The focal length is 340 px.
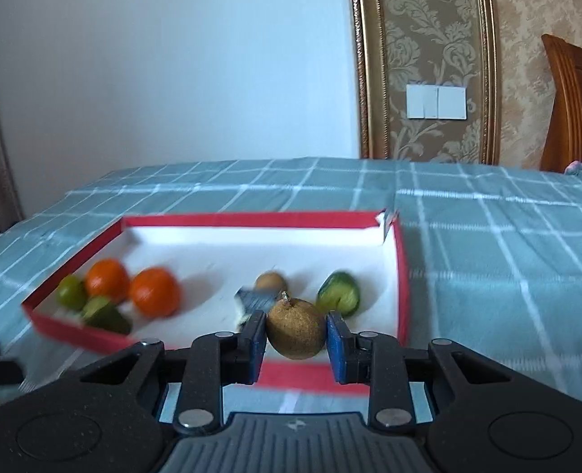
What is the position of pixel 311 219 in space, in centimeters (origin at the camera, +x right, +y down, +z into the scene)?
(2.1, -1.7, 33.6)

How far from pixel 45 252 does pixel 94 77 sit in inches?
27.49

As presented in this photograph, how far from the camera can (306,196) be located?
0.47 metres

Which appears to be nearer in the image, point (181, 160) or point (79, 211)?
point (79, 211)

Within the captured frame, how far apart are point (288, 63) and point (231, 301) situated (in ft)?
2.45

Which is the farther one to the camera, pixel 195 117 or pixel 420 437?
pixel 195 117

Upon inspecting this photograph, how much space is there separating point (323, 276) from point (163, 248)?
0.19m

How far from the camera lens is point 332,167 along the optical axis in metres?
0.58

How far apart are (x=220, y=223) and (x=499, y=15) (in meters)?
0.98

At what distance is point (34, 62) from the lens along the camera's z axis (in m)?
0.76

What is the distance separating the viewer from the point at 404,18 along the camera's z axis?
67.1 centimetres

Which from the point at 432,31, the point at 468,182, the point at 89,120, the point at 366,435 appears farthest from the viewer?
the point at 89,120

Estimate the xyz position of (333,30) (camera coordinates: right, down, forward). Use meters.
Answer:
(0.111, -0.546, 0.769)

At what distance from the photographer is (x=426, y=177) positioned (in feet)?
1.67

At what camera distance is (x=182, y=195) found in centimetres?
53.3

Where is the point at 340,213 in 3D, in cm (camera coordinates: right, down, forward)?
(4.9, -2.2, 32.9)

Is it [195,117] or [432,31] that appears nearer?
[432,31]

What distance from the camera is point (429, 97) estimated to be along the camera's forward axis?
0.76 meters

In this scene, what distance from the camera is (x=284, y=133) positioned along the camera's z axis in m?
0.90

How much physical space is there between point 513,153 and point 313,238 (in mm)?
887

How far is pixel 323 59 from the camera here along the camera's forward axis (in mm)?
806

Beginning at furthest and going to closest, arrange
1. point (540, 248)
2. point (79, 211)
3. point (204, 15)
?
point (204, 15)
point (79, 211)
point (540, 248)

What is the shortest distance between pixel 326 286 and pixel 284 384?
0.08m
